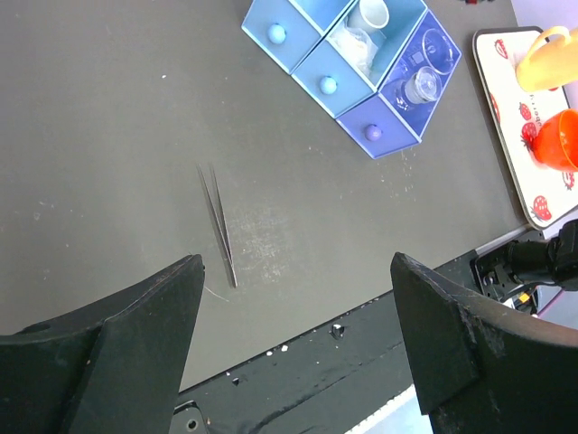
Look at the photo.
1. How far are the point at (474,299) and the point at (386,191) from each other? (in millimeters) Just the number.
374
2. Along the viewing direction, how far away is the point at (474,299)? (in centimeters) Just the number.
9.2
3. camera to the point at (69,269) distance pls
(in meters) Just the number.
0.280
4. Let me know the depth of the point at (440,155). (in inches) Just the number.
20.3
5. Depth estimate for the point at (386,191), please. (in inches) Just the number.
17.9
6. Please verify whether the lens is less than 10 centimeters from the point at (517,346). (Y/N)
Y.
